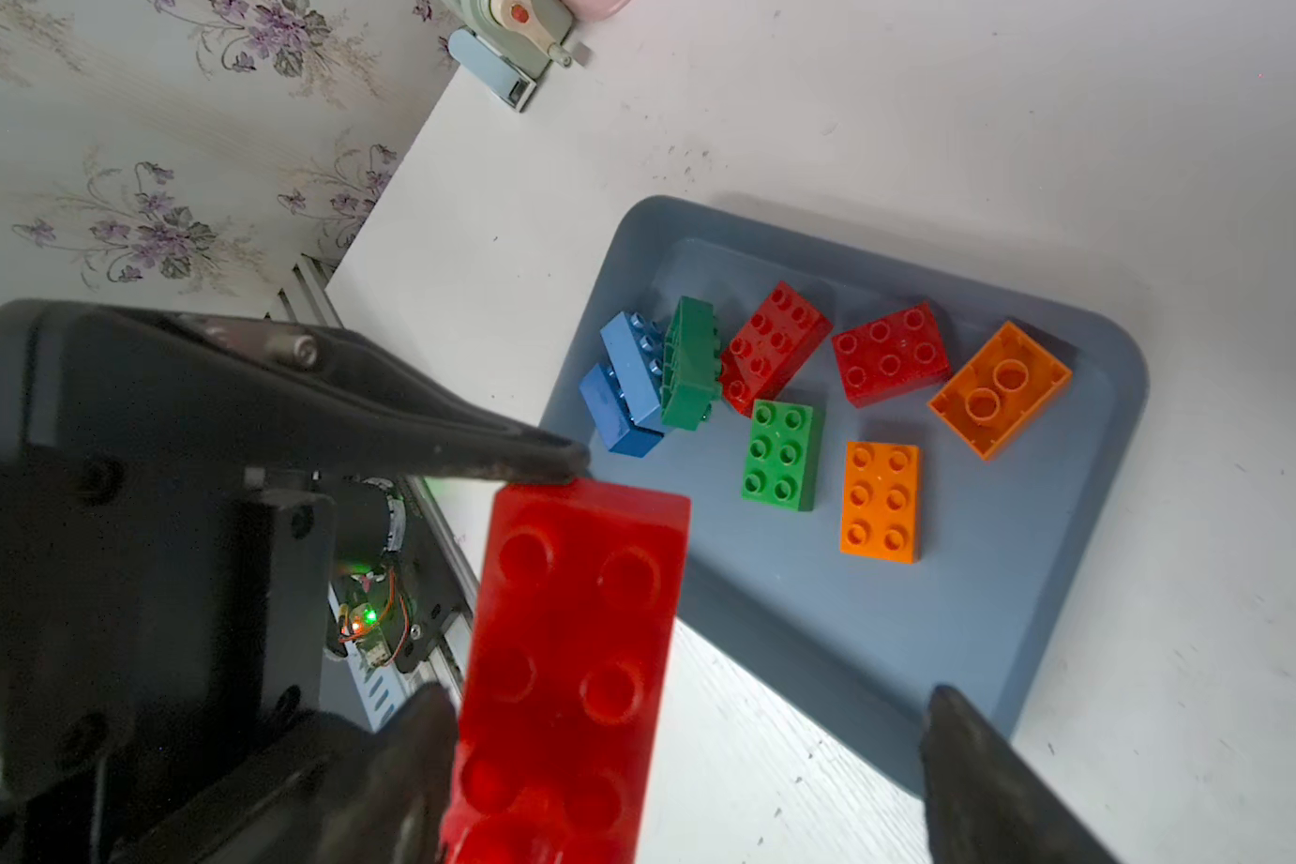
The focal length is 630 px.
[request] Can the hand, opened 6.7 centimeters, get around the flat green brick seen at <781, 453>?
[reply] Yep.
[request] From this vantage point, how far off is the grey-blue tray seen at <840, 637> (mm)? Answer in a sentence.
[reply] The distance between the lens and the grey-blue tray seen at <840, 637> is 301 millimeters.
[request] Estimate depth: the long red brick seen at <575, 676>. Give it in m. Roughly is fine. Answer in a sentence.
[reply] From where the picture was taken, the long red brick seen at <575, 676> is about 0.11 meters away.
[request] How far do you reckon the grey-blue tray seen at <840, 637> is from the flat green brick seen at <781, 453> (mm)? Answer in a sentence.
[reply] Taking depth into account, the grey-blue tray seen at <840, 637> and the flat green brick seen at <781, 453> are 85 millimeters apart.
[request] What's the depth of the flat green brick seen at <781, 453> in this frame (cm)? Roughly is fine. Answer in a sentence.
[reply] The estimated depth of the flat green brick seen at <781, 453> from the camera is 32 centimeters.
